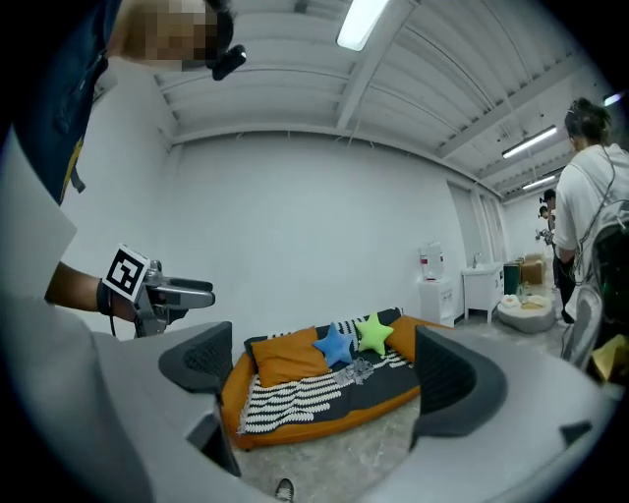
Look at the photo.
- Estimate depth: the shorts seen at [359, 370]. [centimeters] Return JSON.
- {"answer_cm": 91.6}
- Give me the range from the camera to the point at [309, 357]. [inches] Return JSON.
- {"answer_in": 39.0}
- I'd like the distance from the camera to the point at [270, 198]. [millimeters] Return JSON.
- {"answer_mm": 1400}
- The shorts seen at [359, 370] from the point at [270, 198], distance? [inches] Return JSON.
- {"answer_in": 66.7}
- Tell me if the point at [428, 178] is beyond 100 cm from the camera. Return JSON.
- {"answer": true}
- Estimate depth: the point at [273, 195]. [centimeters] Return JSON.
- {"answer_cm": 141.4}
